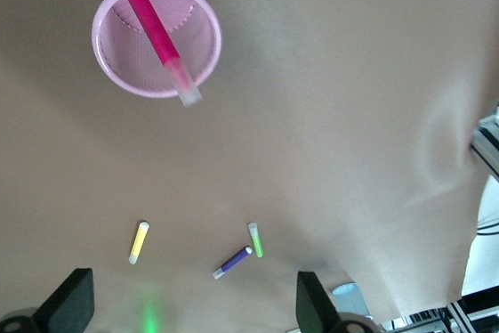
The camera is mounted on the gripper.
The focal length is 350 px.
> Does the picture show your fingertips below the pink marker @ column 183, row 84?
yes
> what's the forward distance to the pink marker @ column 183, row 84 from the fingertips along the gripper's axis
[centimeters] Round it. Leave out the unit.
11
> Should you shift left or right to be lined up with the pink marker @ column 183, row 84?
left
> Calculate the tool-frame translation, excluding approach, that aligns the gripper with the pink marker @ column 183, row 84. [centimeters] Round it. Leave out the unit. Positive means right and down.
(-2, -11)
